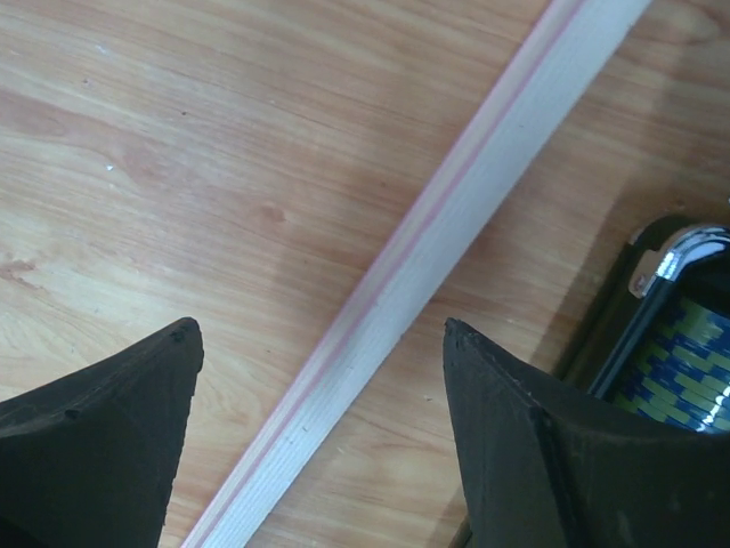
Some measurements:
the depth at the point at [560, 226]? approx. 17.7 cm
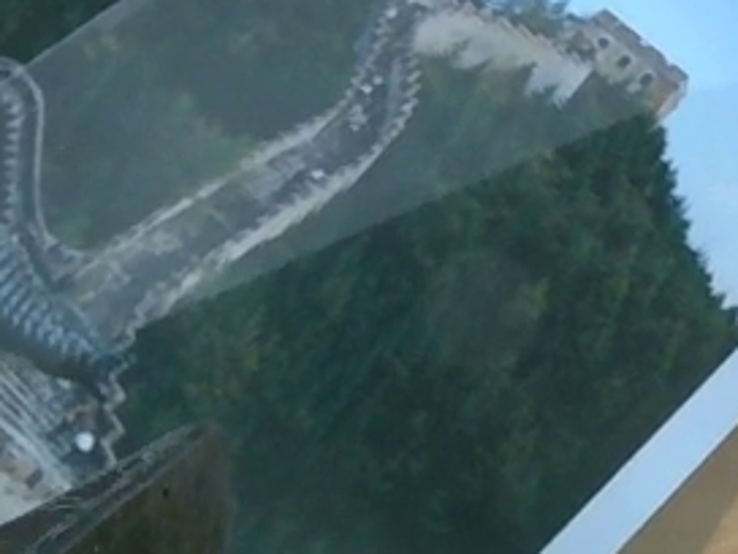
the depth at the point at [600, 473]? approx. 34.8 cm
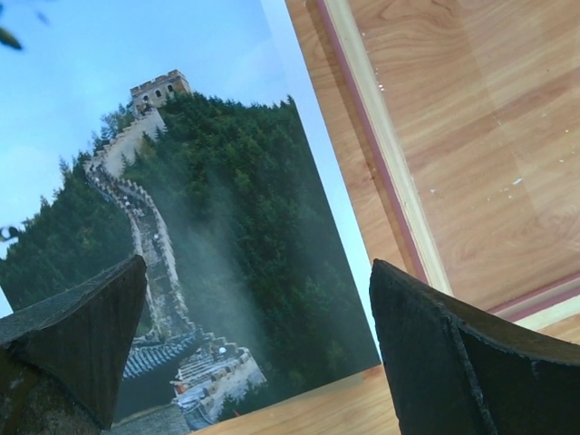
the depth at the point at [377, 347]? approx. 33.6 cm
